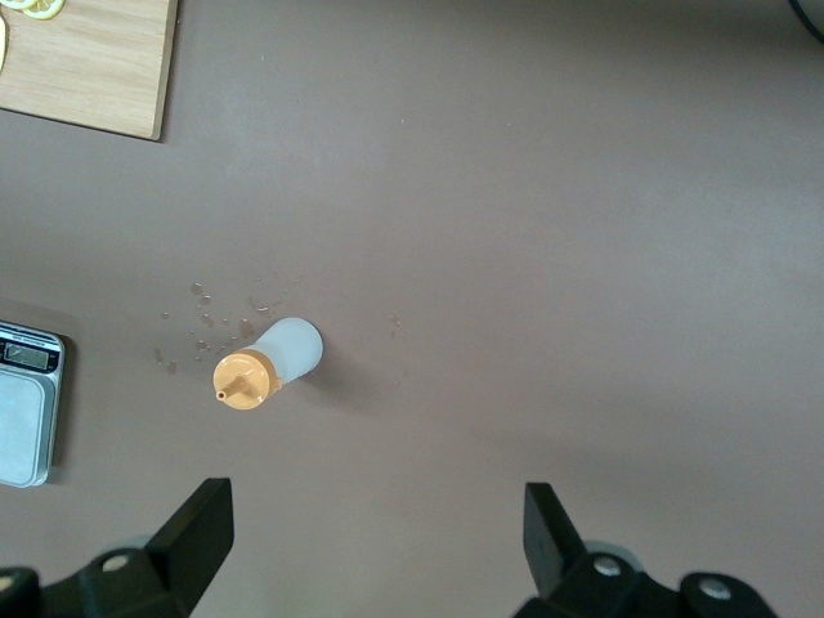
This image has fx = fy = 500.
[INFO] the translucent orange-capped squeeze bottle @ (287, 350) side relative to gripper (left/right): Left.
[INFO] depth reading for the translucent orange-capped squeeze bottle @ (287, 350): 0.507 metres.
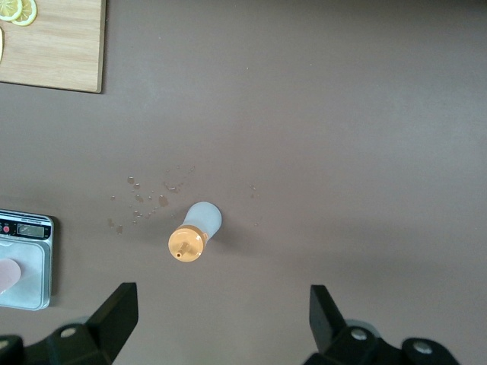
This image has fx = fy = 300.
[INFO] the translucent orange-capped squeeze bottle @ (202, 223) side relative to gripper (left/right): Left.
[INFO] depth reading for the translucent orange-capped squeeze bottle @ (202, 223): 0.486 metres.
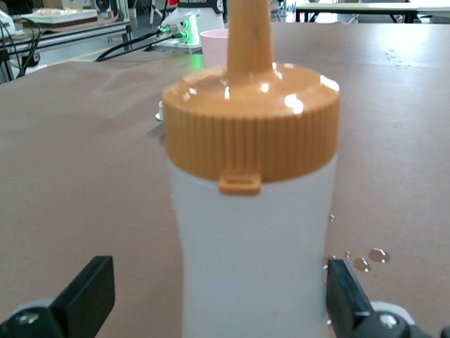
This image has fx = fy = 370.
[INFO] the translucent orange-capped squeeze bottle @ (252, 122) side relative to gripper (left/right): Right.
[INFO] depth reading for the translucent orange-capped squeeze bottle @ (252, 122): 0.088 metres.
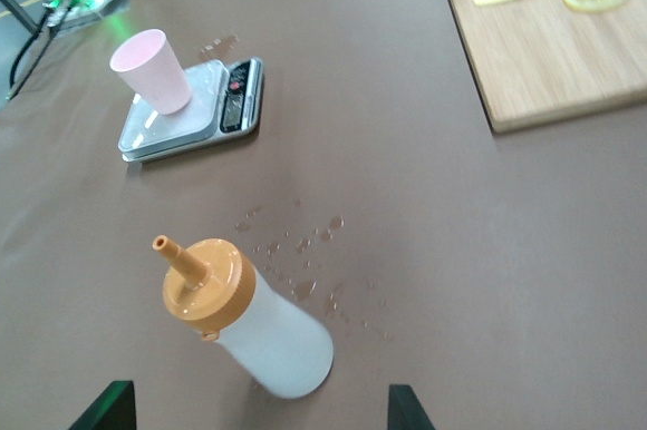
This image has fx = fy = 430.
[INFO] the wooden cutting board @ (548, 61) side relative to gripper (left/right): Right.
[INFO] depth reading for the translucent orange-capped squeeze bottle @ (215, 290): 0.237 metres.
